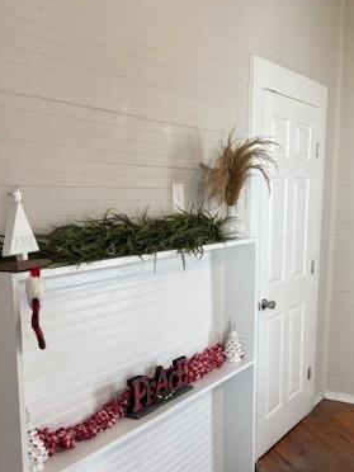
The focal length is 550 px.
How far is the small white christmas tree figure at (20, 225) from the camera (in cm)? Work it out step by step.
Edge pixels: (19, 188), (11, 257)
Real span: about 17.0 cm
Span in the image = sqrt((19 - 11)^2 + (257 - 188)^2) = 69 px
Distance = focal length * real span / span in the image = 550 * 17.0 / 69 = 135.5 cm
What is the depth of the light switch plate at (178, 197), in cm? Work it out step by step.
Edge pixels: (178, 182), (178, 212)
Real span: about 11.6 cm
Span in the image = 212 - 182 = 30 px
Distance = focal length * real span / span in the image = 550 * 11.6 / 30 = 212.7 cm
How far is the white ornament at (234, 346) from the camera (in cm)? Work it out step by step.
Edge pixels: (232, 324), (234, 363)
Real span: about 17.3 cm
Span in the image = sqrt((234 - 232)^2 + (363 - 324)^2) = 39 px
Distance = focal length * real span / span in the image = 550 * 17.3 / 39 = 244.0 cm
